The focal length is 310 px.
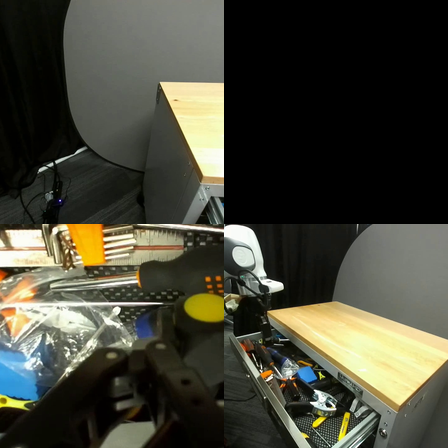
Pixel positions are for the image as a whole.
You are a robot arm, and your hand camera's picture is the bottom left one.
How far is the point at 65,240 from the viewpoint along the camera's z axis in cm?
22.3

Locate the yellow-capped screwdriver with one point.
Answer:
(208, 307)

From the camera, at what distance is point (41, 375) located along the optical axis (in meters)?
0.272

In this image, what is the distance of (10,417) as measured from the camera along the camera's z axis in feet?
1.102

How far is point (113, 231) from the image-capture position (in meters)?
0.210

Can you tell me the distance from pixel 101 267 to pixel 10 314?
0.080m

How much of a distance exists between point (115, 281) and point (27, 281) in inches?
2.70

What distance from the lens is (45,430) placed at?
9.2 cm

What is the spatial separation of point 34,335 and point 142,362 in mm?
157

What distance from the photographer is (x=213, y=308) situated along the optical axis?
16.2 centimetres

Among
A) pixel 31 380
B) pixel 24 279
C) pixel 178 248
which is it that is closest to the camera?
pixel 178 248

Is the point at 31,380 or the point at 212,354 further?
the point at 31,380

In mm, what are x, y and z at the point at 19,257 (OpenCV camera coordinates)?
(-67, -57, 236)

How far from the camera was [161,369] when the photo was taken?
4.26 inches

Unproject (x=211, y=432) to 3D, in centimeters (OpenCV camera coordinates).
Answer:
(2.5, 2.4, 7.5)

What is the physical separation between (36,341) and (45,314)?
0.078 feet

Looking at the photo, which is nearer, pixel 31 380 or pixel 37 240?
pixel 37 240

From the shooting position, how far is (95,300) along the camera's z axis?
0.812ft
